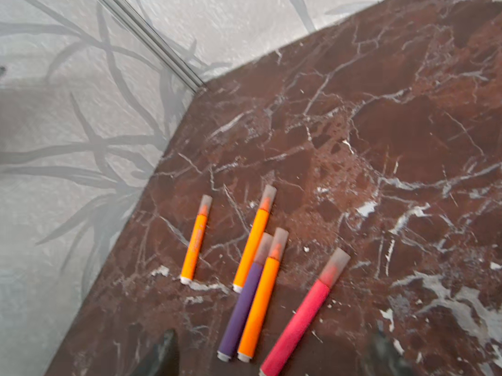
Q: If the true camera distance of the short pale pinkish pen cap at x=339, y=259 were mistakenly recorded as the distance of the smaller orange pen at x=193, y=248, would the recorded value for the smaller orange pen at x=193, y=248 be too low or too high?
[A] too low
[B] too high
A: A
Q: If x-coordinates increased from the right edge toward the left edge, would the smaller orange pen at x=193, y=248 have a lower x-coordinate than the short pale pinkish pen cap at x=339, y=259?
[A] no
[B] yes
A: A
Q: To bring the camera into contact with one of the short pale pinkish pen cap at x=339, y=259 or the smaller orange pen at x=193, y=248, which needs less travel?
[A] the short pale pinkish pen cap
[B] the smaller orange pen
A: A
Q: With x increasing toward the image's left edge, which of the short pale pinkish pen cap at x=339, y=259 or the smaller orange pen at x=193, y=248 has the larger x?
[A] the smaller orange pen
[B] the short pale pinkish pen cap
A: A
